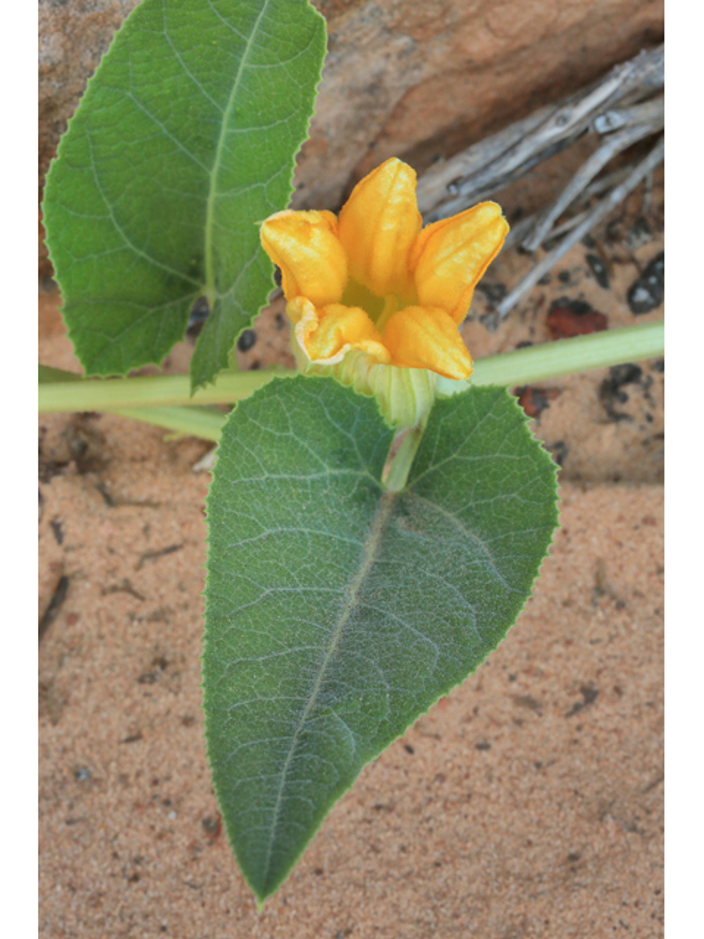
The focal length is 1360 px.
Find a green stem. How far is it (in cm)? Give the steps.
Pixel: (247, 383)
Edges: (40, 401), (660, 348)
Apparent size = sqrt((660 - 40)^2 + (401 - 348)^2) = 622 px
True size ≈ 24.0 cm
Distance = focal length * true size / apparent size = 1360 * 24.0 / 622 = 52.5 cm
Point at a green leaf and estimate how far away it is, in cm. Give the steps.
Pixel: (352, 593)
Edges: (242, 870), (458, 395)
Apparent size = sqrt((458 - 242)^2 + (870 - 395)^2) = 522 px
True size ≈ 16.9 cm
Distance = focal length * true size / apparent size = 1360 * 16.9 / 522 = 44.0 cm
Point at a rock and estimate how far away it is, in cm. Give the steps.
Pixel: (574, 319)
Edges: (547, 317), (607, 322)
Apparent size = sqrt((607 - 547)^2 + (322 - 317)^2) = 60 px
True size ≈ 2.9 cm
Distance = focal length * true size / apparent size = 1360 * 2.9 / 60 = 65.7 cm
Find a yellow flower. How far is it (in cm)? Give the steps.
Pixel: (382, 282)
Edges: (285, 294), (484, 270)
Apparent size = sqrt((484 - 285)^2 + (294 - 270)^2) = 200 px
True size ≈ 6.4 cm
Distance = focal length * true size / apparent size = 1360 * 6.4 / 200 = 43.5 cm
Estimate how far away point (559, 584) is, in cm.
58.6
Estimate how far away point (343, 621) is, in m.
0.441
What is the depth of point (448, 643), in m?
0.436
